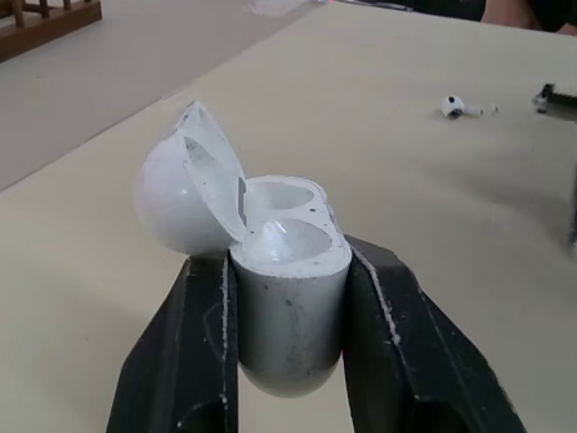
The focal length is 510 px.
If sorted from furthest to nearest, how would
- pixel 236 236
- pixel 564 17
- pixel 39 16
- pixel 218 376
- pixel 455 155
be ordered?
pixel 564 17, pixel 39 16, pixel 455 155, pixel 236 236, pixel 218 376

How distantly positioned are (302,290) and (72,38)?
47.8cm

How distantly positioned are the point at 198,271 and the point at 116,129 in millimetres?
265

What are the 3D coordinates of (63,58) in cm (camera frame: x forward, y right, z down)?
(42.1, -19.2, -13.5)

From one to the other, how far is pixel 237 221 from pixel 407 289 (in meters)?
0.030

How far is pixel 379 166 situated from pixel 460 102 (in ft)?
0.353

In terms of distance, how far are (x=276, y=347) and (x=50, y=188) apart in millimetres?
214

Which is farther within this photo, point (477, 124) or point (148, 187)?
point (477, 124)

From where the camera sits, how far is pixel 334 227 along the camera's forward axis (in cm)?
9.3

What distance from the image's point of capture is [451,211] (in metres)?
0.263

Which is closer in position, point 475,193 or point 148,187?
point 148,187

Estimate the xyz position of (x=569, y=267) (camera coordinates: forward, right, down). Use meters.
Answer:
(0.232, 0.124, 0.023)

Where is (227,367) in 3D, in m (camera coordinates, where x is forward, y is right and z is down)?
(0.062, -0.008, 0.019)

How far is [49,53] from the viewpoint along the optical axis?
0.428 metres

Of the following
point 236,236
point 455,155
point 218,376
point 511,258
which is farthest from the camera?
point 455,155

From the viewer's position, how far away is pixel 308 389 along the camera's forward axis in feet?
0.285

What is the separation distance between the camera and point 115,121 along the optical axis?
32.5cm

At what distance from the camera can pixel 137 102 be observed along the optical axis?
35.3 cm

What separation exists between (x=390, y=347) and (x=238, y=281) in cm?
2.6

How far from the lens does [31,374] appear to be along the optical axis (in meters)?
0.159

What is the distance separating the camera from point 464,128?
1.149 feet

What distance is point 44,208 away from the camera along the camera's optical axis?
0.240 meters

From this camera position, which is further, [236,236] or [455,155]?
[455,155]
